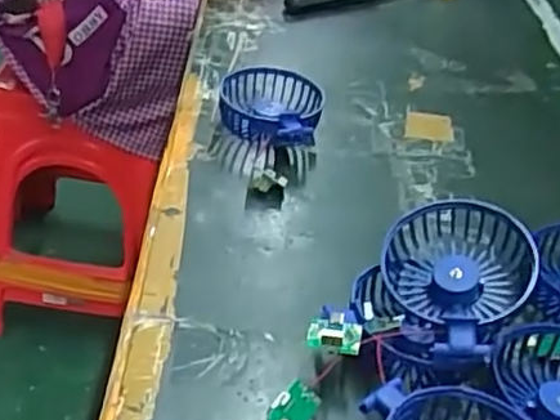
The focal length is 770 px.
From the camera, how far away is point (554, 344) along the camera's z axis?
0.473 m

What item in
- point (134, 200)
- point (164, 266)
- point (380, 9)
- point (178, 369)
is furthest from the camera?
point (134, 200)

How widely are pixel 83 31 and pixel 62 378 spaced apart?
574mm

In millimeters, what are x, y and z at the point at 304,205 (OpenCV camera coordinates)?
(18, -3, 583)

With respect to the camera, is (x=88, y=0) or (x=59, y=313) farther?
(x=59, y=313)

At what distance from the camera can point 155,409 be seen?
42.0 centimetres

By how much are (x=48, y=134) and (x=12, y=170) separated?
11.4 centimetres

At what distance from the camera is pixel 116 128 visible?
1.080 meters

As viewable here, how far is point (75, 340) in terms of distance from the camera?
1270 millimetres

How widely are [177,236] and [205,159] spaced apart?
10.1 cm

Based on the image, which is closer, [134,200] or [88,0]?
[88,0]

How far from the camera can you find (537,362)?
47.8cm

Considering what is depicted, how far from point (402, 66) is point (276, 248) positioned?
1.035 ft

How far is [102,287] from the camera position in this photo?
121.8 cm

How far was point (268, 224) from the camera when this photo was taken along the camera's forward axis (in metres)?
0.563

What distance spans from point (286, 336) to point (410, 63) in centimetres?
40.7

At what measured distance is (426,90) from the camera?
74.1cm

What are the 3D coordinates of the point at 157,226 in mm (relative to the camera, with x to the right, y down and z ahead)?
(-88, 12, 546)

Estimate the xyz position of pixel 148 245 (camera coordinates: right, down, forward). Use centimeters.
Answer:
(-9.2, 2.5, 53.1)

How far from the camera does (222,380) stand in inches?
17.42

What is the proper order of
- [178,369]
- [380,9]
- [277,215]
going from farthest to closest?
[380,9]
[277,215]
[178,369]

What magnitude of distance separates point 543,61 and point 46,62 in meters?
0.595

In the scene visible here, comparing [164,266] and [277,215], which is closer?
[164,266]
